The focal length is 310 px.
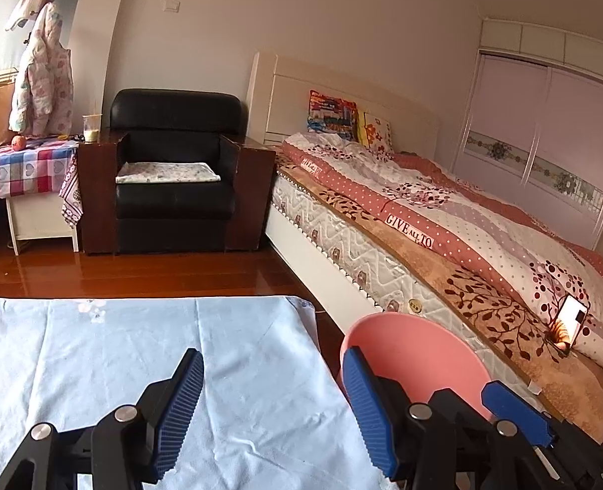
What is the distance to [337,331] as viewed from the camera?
114.7cm

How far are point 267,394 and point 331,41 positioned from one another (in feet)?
7.72

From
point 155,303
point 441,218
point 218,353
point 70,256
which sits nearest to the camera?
point 218,353

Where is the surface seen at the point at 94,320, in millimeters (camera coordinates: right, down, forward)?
(-261, 90, 316)

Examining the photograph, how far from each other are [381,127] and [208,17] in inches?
57.76

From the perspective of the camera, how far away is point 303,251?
1.27 meters

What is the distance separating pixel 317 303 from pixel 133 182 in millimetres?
975

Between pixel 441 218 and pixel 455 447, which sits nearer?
pixel 455 447

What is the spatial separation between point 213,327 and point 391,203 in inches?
29.03

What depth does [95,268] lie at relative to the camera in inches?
46.06

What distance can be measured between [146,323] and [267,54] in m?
1.93

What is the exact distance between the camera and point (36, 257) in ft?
3.63

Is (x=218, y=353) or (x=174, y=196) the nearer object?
(x=218, y=353)

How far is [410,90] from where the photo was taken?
2364 millimetres

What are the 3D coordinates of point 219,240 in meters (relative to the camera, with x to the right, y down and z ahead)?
(-0.401, -0.027, 1.486)

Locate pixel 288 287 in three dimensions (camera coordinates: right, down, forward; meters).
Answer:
(-0.061, 0.195, 1.416)

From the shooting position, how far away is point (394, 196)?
38.77 inches

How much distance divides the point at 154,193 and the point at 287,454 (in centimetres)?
123.9

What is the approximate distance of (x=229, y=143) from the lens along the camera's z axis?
150.0cm

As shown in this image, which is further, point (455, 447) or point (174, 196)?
point (174, 196)

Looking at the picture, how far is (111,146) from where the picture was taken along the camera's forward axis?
3.497 ft

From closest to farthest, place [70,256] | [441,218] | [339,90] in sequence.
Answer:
[441,218] → [70,256] → [339,90]

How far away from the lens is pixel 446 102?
2.59 metres
